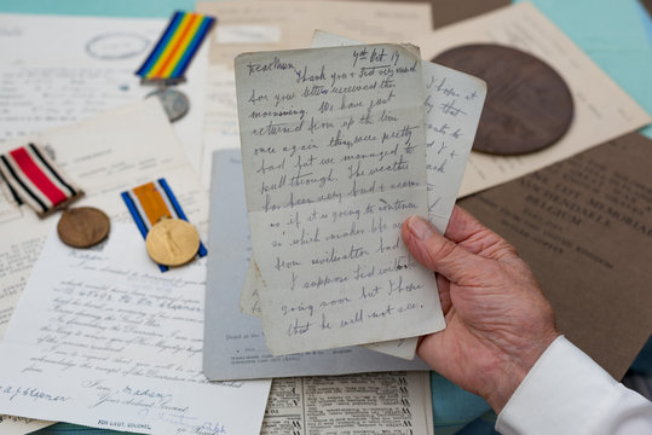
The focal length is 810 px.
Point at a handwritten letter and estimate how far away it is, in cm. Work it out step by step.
Location: (442, 161)
Edges: (384, 352), (451, 69)
Size in pixels = √((451 - 384)² + (352 - 69)²) = 291 px
Real size ≈ 17.9 cm
Distance from the camera = focal length · real size / size in pixels = 810 · 17.9 / 291 = 49.8 cm
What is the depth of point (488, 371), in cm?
51.3
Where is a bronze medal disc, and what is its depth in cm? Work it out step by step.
Location: (514, 98)
Edges: (465, 46), (554, 141)
Size in pixels = √((554 - 465)² + (141 - 46)²) = 130 px
Real size ≈ 10.4 cm
Distance from the camera = focal length · real size / size in pixels = 810 · 10.4 / 130 = 64.8 cm
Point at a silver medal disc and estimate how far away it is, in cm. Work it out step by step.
Location: (172, 103)
Edges: (154, 91), (186, 112)
Size in pixels = √((186 - 154)² + (112 - 91)²) = 38 px
Real size ≈ 3.1 cm
Distance from the camera = focal length · real size / size in pixels = 810 · 3.1 / 38 = 66.1 cm
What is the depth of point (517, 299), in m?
0.506
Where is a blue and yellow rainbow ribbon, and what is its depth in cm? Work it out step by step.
Location: (176, 46)
Edges: (149, 79), (202, 15)
Size in pixels = √((202 - 149)² + (79 - 15)²) = 83 px
Real size ≈ 7.0 cm
Distance from the camera = focal length · real size / size in pixels = 810 · 7.0 / 83 = 68.3 cm
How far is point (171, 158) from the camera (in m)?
0.616
